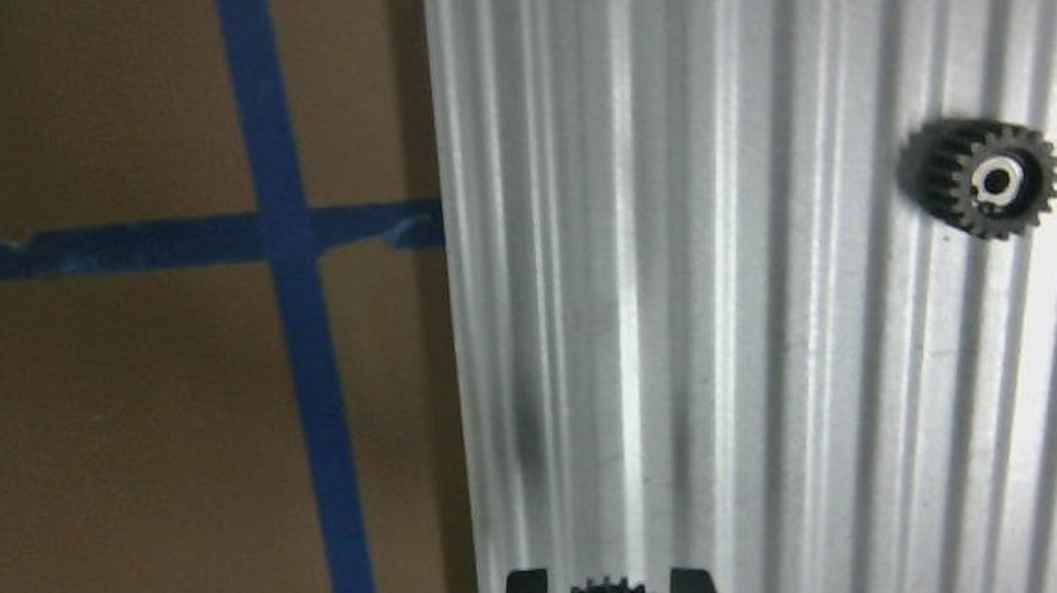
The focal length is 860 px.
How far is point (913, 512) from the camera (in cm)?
19.5
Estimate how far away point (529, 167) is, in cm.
17.3
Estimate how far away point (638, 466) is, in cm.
19.1
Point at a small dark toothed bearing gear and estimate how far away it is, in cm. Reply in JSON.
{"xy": [989, 173], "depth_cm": 16.8}
